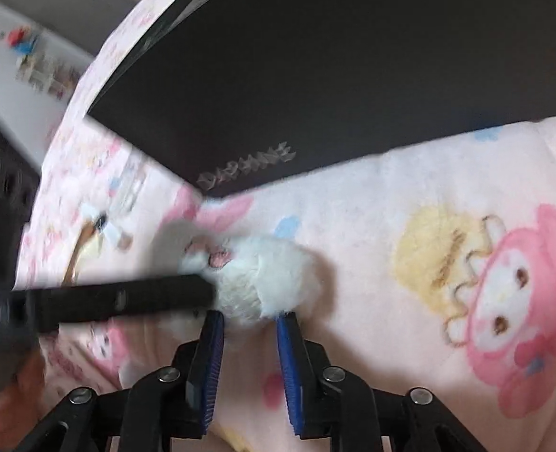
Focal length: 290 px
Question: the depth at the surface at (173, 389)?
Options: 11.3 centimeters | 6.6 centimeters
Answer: 6.6 centimeters

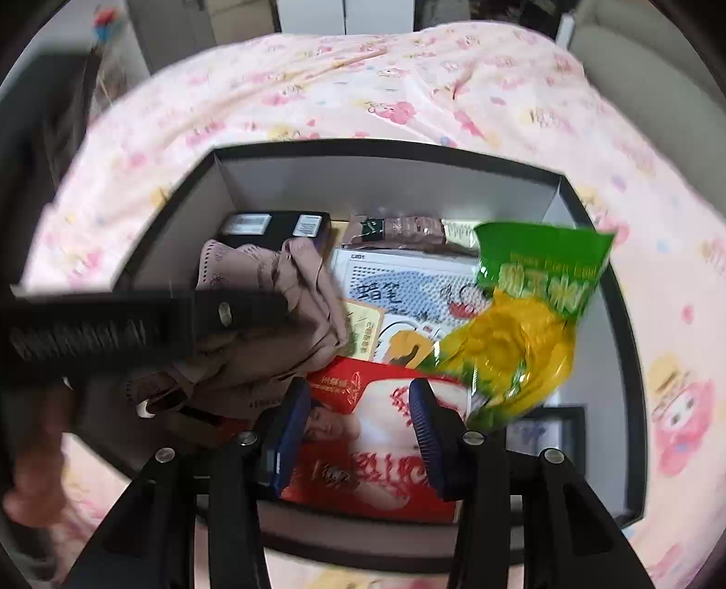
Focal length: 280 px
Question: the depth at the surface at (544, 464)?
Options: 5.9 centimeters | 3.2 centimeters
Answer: 5.9 centimeters

